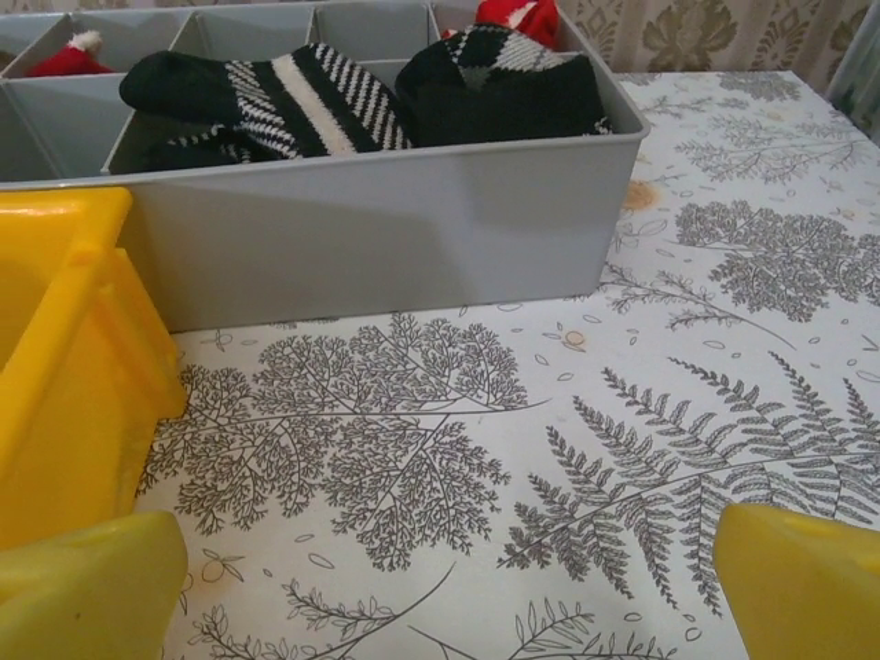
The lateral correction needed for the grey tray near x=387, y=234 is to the left.
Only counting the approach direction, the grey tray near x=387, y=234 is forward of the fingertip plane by 13 centimeters.
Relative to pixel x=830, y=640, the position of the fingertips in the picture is higher.
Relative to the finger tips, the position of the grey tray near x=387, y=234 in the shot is higher.
